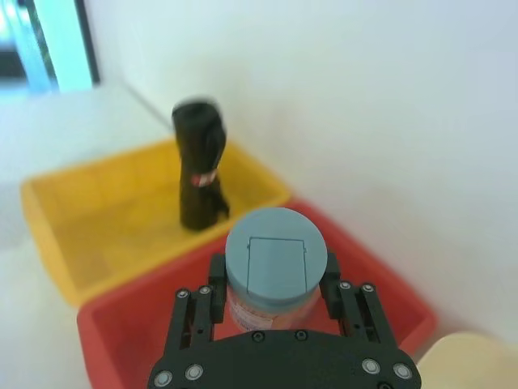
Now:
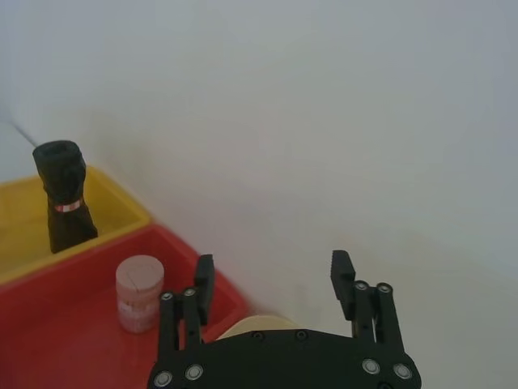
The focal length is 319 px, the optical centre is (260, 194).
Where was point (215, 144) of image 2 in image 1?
[416, 98]
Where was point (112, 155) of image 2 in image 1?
[241, 117]
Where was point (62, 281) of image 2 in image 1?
[206, 269]
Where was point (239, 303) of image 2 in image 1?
[427, 315]
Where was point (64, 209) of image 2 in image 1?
[200, 183]
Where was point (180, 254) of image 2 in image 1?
[335, 242]
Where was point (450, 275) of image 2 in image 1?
out of view
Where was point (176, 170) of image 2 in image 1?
[337, 135]
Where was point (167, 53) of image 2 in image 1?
out of view
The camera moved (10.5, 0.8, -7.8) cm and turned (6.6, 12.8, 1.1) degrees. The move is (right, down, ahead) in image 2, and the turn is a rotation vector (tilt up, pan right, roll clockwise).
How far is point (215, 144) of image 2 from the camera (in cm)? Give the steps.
In image 1: (416, 98)
Lens distortion: small
With the camera's turn undone = (416, 98) rotated by (-6.6, -12.8, -1.1) degrees = (331, 141)
Shift in x = 331 − 215 = 116 px
Pixels from centre = 331 − 260 = 71 px
Depth = (focal length × move right − pixels from centre × move ahead) ÷ shift = (319 × 10.5 − 71 × (-7.8)) ÷ 116 = (3349.5 − (-553.8)) ÷ 116 = 3903.3 ÷ 116 = 33.6 cm
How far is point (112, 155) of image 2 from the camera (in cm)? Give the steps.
In image 1: (241, 117)
Lens distortion: small
With the camera's turn undone = (241, 117) rotated by (-6.6, -12.8, -1.1) degrees = (167, 154)
Shift in x = 167 − 112 = 55 px
Pixels from centre = 167 − 260 = -93 px
Depth = (focal length × move right − pixels from centre × move ahead) ÷ shift = (319 × 10.5 − (-93) × (-7.8)) ÷ 55 = (3349.5 − 725.4) ÷ 55 = 2624.1 ÷ 55 = 47.7 cm
